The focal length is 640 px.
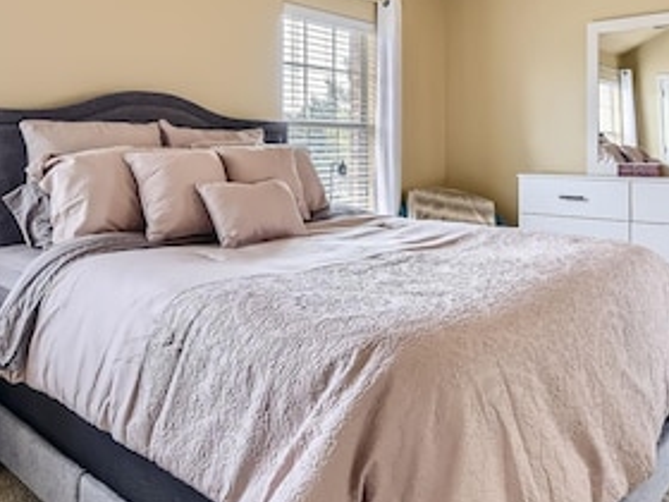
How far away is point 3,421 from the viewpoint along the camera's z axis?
2.21m

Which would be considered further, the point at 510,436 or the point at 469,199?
the point at 469,199

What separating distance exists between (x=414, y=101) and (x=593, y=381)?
365 cm

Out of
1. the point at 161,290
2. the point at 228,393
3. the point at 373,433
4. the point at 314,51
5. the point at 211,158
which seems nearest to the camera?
the point at 373,433

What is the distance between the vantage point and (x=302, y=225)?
8.59 ft

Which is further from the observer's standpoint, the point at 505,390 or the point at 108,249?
the point at 108,249

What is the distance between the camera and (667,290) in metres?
2.07

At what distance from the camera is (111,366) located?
167 centimetres

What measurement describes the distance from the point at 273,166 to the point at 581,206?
2267 millimetres

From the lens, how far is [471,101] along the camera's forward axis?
16.4 feet

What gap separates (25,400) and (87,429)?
0.45 metres

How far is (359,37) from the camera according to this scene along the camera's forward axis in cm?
440

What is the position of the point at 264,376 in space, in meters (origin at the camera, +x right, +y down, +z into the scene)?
(-0.13, 0.23, 1.31)

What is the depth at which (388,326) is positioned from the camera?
129 centimetres

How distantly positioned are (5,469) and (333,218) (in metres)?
1.55

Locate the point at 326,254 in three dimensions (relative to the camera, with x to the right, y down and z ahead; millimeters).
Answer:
(-22, -3, 2130)

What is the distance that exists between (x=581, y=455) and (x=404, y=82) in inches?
148

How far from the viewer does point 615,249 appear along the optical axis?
6.89 feet

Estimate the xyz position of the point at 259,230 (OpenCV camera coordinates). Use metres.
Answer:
(-0.27, -0.09, 2.42)

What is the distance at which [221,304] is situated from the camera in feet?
4.98

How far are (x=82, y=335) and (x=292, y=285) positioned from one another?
2.02 feet

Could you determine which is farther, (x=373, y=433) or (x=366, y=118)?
(x=366, y=118)

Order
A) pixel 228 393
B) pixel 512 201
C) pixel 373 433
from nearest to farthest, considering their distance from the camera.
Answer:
pixel 373 433
pixel 228 393
pixel 512 201
